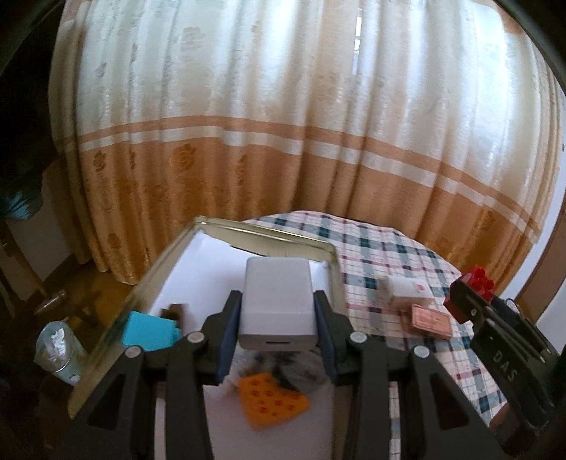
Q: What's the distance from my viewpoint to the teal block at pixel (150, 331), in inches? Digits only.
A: 5
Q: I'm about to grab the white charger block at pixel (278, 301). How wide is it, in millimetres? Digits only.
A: 36
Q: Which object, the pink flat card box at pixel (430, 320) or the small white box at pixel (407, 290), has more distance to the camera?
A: small white box
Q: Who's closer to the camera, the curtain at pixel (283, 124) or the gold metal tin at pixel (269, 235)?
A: gold metal tin
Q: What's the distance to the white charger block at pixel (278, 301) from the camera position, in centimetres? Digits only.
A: 11
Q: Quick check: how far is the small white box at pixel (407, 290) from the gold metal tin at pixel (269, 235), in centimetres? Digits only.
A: 21
